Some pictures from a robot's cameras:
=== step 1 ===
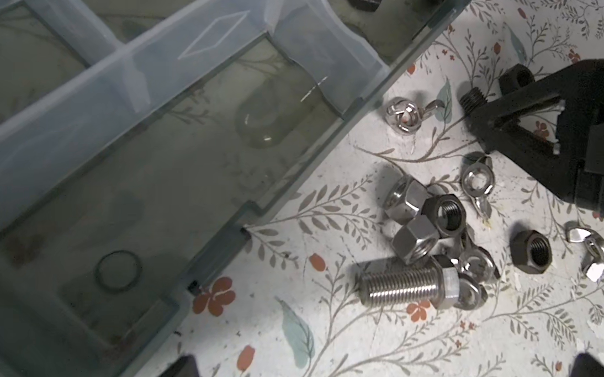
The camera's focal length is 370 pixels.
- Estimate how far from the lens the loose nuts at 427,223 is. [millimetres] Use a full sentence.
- The z-distance from the camera to the loose nuts at 427,223 is 184 mm.
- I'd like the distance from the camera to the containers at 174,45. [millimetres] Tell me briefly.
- The depth of the containers at 174,45 is 143 mm.
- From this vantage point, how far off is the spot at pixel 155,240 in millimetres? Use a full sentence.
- The camera depth at the spot at pixel 155,240 is 174 mm.
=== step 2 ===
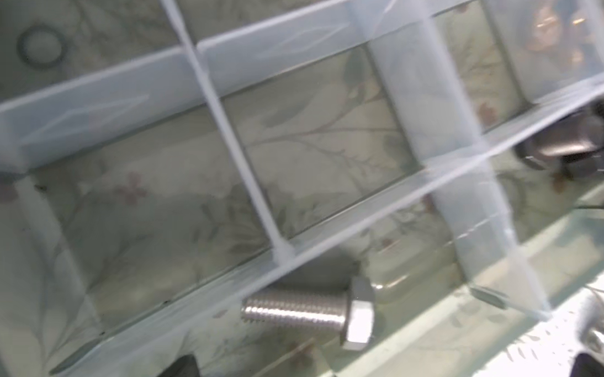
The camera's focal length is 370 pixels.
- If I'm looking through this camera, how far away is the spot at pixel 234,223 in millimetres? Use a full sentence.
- The spot at pixel 234,223 lies at roughly 164 mm from the camera.
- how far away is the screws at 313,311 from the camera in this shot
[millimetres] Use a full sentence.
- The camera sees the screws at 313,311 at a depth of 147 mm.
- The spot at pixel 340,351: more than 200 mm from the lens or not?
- no
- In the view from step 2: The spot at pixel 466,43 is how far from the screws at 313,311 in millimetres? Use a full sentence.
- The vector from the screws at 313,311 to the spot at pixel 466,43 has a length of 142 mm.
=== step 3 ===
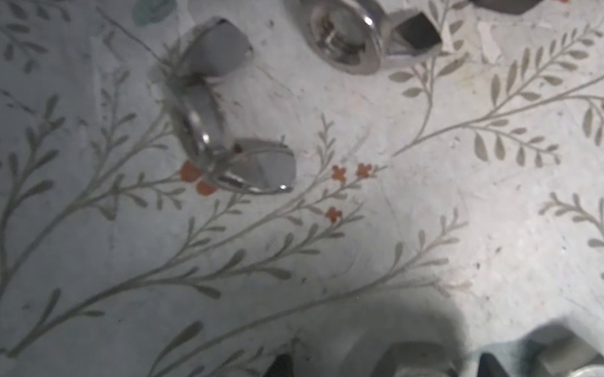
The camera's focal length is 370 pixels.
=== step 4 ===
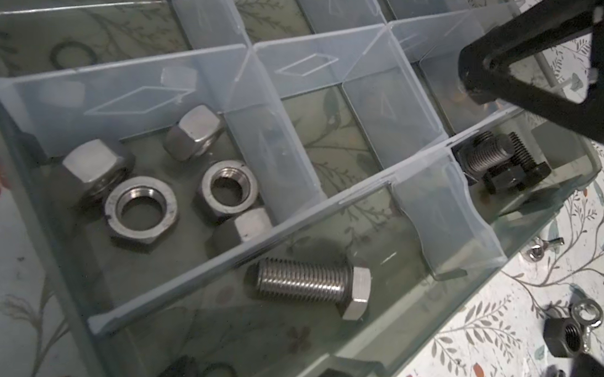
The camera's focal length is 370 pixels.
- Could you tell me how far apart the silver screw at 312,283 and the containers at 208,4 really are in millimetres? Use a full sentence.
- Taking depth into account, the silver screw at 312,283 and the containers at 208,4 are 119 mm apart.
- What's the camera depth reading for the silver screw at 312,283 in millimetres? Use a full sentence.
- The camera depth at the silver screw at 312,283 is 168 mm.
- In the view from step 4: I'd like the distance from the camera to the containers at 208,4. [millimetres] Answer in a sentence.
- The camera's distance to the containers at 208,4 comes out to 163 mm.
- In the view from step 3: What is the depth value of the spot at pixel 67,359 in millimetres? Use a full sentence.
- The camera sees the spot at pixel 67,359 at a depth of 106 mm.
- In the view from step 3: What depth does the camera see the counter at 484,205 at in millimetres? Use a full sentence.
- The z-distance from the camera to the counter at 484,205 is 92 mm.
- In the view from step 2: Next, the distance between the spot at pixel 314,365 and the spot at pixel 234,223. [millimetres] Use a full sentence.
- A straight line from the spot at pixel 314,365 to the spot at pixel 234,223 would be 66 mm long.
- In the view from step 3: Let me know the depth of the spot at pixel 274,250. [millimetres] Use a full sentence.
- Measured from the camera, the spot at pixel 274,250 is 98 mm away.
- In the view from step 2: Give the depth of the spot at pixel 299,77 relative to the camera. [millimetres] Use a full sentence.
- Measured from the camera, the spot at pixel 299,77 is 168 mm away.
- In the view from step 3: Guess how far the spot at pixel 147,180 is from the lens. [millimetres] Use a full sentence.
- Relative to the camera, the spot at pixel 147,180 sits at a depth of 99 mm.
